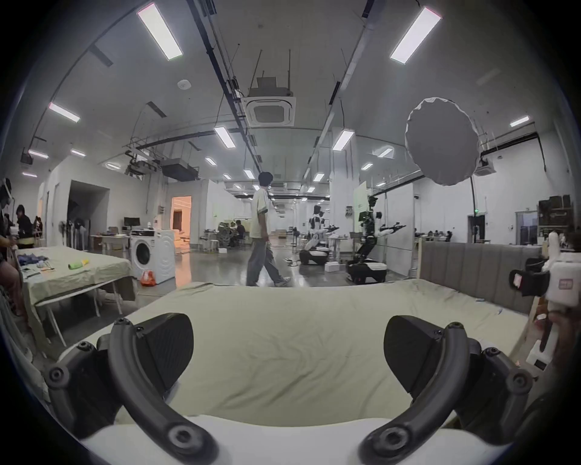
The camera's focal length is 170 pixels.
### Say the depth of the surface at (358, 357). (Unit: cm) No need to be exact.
The estimated depth of the surface at (358, 357) from the camera is 44 cm.

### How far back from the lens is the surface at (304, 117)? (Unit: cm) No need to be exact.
In this image, the depth of the surface at (304, 117) is roughly 557 cm.

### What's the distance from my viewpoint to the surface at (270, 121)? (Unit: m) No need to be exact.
The range from the camera to the surface at (270, 121) is 3.27 m.

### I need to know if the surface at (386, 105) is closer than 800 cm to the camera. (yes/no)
Yes.

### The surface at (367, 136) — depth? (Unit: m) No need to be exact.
The surface at (367, 136) sits 6.35 m from the camera.

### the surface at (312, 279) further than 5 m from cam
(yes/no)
No.

